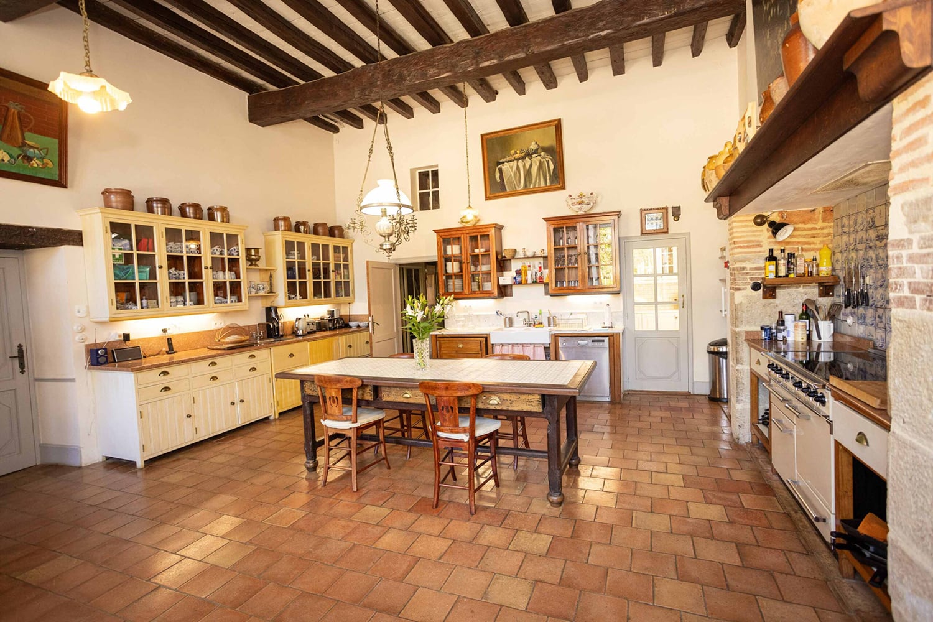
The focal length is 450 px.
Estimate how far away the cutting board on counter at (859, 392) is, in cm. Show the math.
Opposite edges: (829, 383), (887, 389)
True span ≈ 25.5 cm
Apparent span = sqrt((887 - 829)^2 + (389 - 383)^2) = 58 px
Depth = focal length * true span / apparent span = 450 * 25.5 / 58 = 197.8 cm
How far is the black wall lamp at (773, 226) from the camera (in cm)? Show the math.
Opposite edges: (752, 219), (792, 233)
True span ≈ 35.4 cm
Apparent span = sqrt((792 - 752)^2 + (233 - 219)^2) = 42 px
Depth = focal length * true span / apparent span = 450 * 35.4 / 42 = 379.3 cm
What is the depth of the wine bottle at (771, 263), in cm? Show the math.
Opposite edges: (770, 248), (770, 278)
True span ≈ 25.7 cm
Apparent span = 278 - 248 = 30 px
Depth = focal length * true span / apparent span = 450 * 25.7 / 30 = 385.5 cm
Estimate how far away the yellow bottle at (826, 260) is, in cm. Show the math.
Opposite edges: (825, 244), (825, 276)
True span ≈ 26.9 cm
Apparent span = 276 - 244 = 32 px
Depth = focal length * true span / apparent span = 450 * 26.9 / 32 = 378.3 cm
